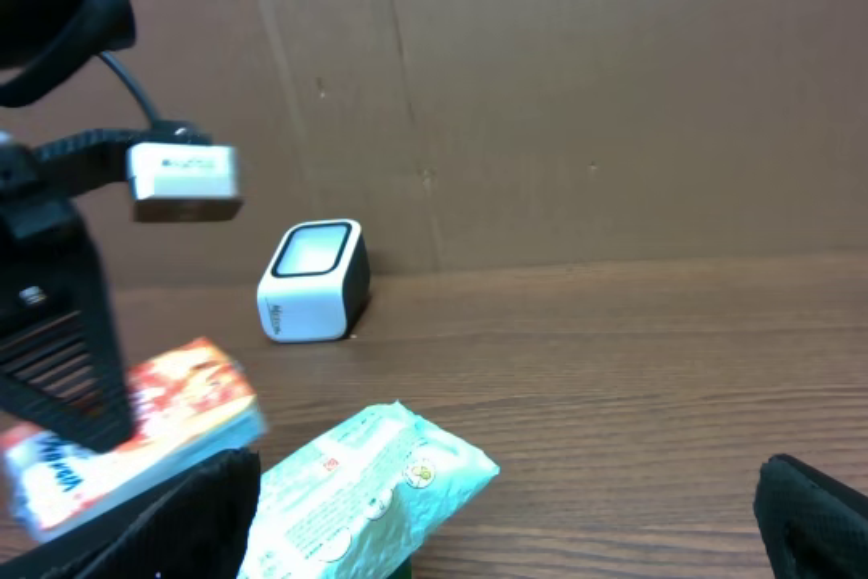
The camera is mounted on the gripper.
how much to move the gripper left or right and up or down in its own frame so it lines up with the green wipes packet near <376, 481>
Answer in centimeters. Aligning the claw with the green wipes packet near <376, 481> in the tool frame takes 5.0 cm left and 7.7 cm down.
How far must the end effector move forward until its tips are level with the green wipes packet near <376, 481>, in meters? It's 0.076 m.
